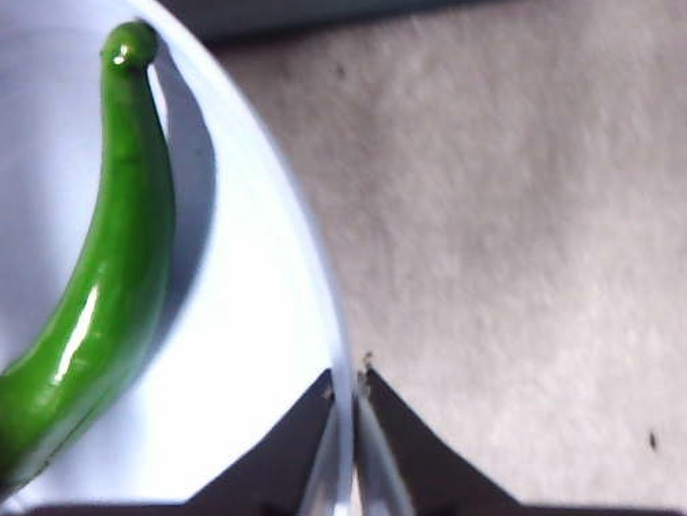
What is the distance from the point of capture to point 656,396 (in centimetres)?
19.0

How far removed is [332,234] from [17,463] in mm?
128

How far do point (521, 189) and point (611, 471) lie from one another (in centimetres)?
9.6

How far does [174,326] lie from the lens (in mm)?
162

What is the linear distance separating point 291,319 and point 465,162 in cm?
10.1

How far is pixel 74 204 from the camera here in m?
0.168

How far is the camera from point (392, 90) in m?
0.222

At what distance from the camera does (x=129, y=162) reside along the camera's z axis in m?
0.140

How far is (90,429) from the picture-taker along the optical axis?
17.6 centimetres

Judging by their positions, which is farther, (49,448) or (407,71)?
(407,71)

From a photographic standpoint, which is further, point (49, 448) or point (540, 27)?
point (540, 27)

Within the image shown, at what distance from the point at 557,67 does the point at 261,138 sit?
122 millimetres

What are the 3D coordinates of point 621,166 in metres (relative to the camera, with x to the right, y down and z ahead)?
(0.085, -0.028, 0.189)

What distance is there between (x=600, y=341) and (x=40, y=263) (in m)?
0.172

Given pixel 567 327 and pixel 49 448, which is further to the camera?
pixel 567 327

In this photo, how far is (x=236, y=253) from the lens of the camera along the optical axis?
0.147 meters

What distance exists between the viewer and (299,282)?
13.7 cm

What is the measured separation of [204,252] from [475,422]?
0.121m

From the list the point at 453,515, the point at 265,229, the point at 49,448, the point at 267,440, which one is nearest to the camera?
the point at 453,515

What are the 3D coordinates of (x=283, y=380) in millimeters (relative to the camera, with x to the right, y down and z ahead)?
(-14, 29, 146)

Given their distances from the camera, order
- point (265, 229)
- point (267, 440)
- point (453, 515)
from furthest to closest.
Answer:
point (265, 229) > point (267, 440) > point (453, 515)

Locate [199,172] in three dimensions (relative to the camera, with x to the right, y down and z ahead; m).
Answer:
(-0.034, -0.020, 0.146)

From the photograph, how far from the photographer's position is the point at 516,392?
0.691 feet
